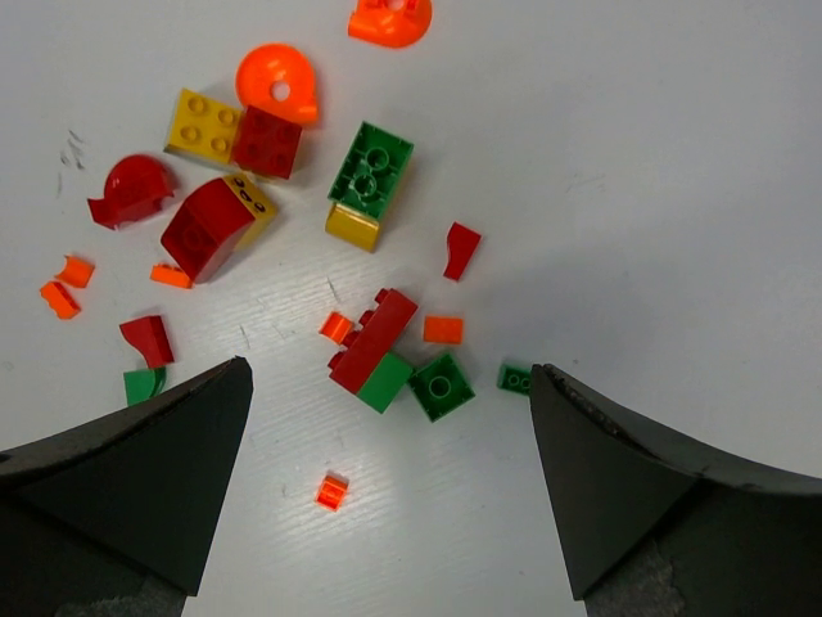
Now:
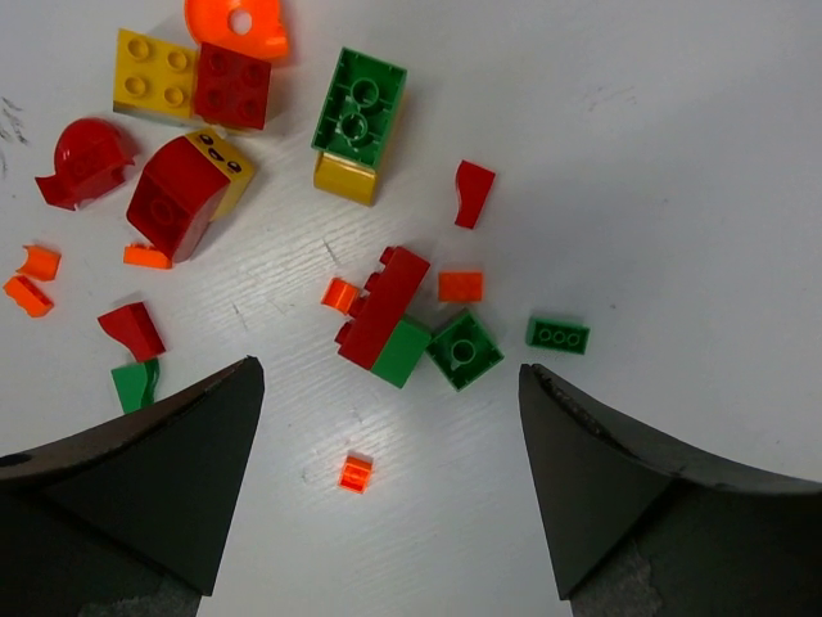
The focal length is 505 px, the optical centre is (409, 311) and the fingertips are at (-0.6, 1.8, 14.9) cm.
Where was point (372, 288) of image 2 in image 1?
[365, 323]
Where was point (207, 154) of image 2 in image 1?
[238, 195]
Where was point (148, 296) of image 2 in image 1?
[166, 310]
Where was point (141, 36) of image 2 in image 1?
[199, 96]
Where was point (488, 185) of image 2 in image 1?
[474, 245]
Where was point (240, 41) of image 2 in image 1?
[278, 106]
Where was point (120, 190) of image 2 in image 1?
[156, 217]
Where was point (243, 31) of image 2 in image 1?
[281, 98]
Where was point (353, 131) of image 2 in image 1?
[364, 189]
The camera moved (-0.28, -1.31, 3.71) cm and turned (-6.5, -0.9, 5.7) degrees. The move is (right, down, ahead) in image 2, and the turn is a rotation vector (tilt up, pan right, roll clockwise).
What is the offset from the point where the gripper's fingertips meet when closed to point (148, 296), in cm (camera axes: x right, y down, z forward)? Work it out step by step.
In image 1: (166, 310)
Lens distortion: small
Without the rotation = (166, 310) rotated by (6.5, 0.9, -5.7) degrees = (173, 277)
Shift in x = 173 - 148 = 25 px
Pixels from centre = 173 - 409 = -236 px
Depth = (focal length * move right - pixels from centre * move ahead) / shift = (505 * (-0.28) - (-236) * 3.71) / 25 = (-141.4 - (-875.56)) / 25 = 734.16 / 25 = 29.4 cm
Right of the camera ≈ -15.4 cm
Down from the camera ≈ -0.9 cm
Offset = (right, down, depth) - fingertips = (-15.4, -0.9, 29.4) - (-0.6, 1.8, 14.9) = (-14.8, -2.7, 14.5) cm
Would closing now pinch that exact spot? no
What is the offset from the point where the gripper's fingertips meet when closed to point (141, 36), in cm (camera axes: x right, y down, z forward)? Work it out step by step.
In image 1: (199, 96)
Lens distortion: small
Without the rotation = (199, 96) rotated by (6.5, 0.9, -5.7) degrees = (173, 50)
Shift in x = 173 - 141 = 32 px
Pixels from centre = 173 - 409 = -236 px
Depth = (focal length * move right - pixels from centre * move ahead) / shift = (505 * (-0.28) - (-236) * 3.71) / 32 = (-141.4 - (-875.56)) / 32 = 734.16 / 32 = 22.9 cm
Right of the camera ≈ -12.3 cm
Down from the camera ≈ -12.6 cm
Offset = (right, down, depth) - fingertips = (-12.3, -12.6, 22.9) - (-0.6, 1.8, 14.9) = (-11.7, -14.4, 8.0) cm
Would closing now pinch that exact spot? no
